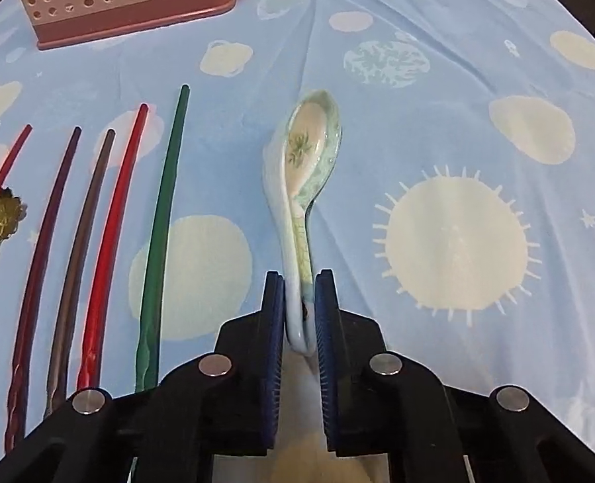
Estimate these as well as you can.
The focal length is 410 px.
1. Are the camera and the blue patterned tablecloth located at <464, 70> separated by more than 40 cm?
No.
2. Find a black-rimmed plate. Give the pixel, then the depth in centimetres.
Black-rimmed plate not visible.
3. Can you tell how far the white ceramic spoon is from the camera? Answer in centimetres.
Approx. 17.3 cm.
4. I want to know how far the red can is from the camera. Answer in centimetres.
No red can visible.
